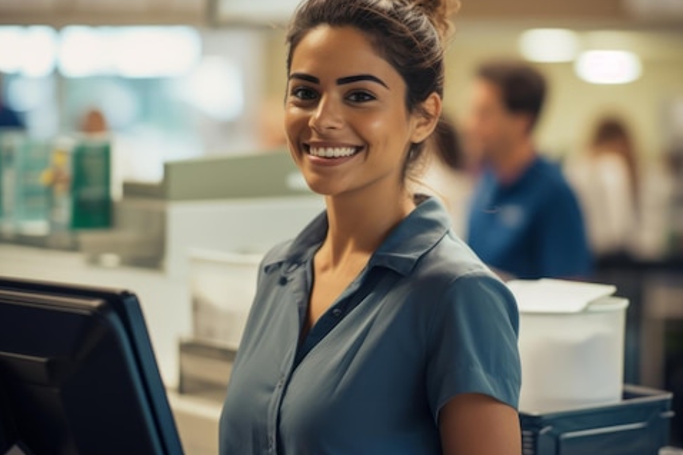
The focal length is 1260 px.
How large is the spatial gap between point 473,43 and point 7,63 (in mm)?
3082

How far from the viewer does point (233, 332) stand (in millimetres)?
2475

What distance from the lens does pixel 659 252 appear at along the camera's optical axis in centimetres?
710

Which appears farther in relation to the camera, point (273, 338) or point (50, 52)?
point (50, 52)

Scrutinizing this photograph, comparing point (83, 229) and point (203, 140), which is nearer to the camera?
point (83, 229)

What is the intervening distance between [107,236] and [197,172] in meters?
0.26

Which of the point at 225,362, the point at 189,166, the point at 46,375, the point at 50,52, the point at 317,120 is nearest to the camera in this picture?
the point at 46,375

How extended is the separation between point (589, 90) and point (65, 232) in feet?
19.7

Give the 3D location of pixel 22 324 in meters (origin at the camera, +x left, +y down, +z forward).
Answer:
(0.37, 0.11, 1.45)

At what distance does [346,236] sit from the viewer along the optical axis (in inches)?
72.4

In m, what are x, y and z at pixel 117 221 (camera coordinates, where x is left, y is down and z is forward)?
(0.54, -0.02, 3.04)

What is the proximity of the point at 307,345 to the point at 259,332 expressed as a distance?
15 centimetres

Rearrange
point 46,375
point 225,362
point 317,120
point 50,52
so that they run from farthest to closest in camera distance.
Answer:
1. point 50,52
2. point 225,362
3. point 317,120
4. point 46,375

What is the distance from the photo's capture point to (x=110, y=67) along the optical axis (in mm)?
8396

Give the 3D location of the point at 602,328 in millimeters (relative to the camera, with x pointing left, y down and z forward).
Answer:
(-414, 160, 1995)

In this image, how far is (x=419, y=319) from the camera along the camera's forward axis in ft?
5.35

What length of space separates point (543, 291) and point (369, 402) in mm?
596

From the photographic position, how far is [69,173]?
125 inches

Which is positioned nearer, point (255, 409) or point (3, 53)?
point (255, 409)

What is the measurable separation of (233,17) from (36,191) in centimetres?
71

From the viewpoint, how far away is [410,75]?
1.78m

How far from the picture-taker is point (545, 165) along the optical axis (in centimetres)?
394

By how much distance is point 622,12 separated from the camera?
289 inches
